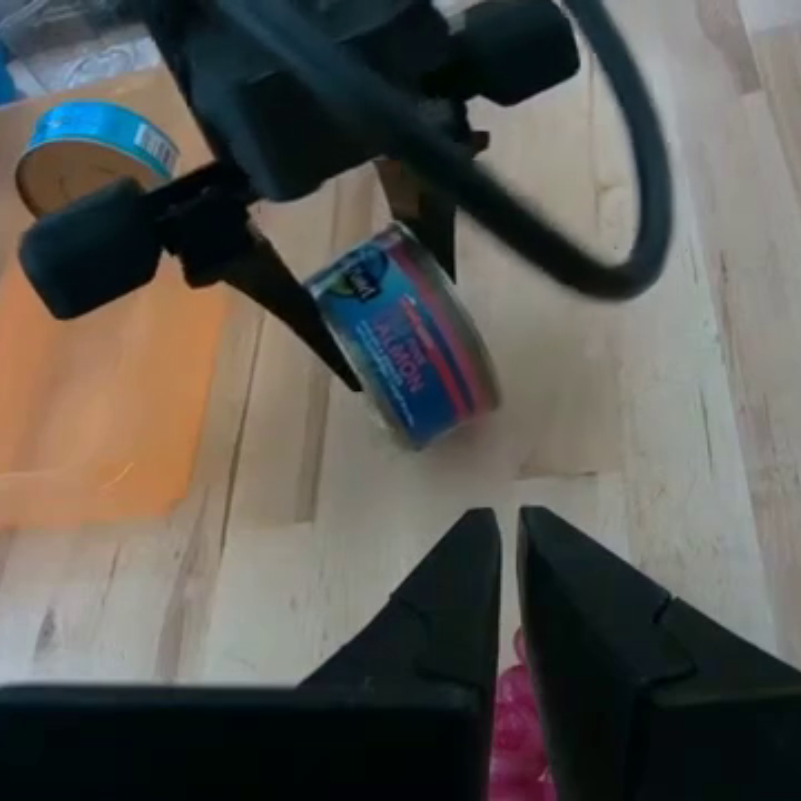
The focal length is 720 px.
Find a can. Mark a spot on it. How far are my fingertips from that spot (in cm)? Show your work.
Where the fingertips would meet: pixel (509, 533), depth ≈ 11.0 cm
Can: pixel (394, 312), depth ≈ 25.0 cm
Forward = object depth - fingertip depth = 25.0 - 11.0 = 14.0 cm
Right of the fingertips ≈ -2.7 cm
Down from the fingertips ≈ -5.2 cm
Total distance = √(forward² + right² + down²) = √(14.0² + (-2.7)² + (-5.2)²) = 15.2 cm
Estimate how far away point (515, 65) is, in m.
0.228
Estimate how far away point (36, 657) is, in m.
0.318
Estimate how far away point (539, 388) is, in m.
0.316
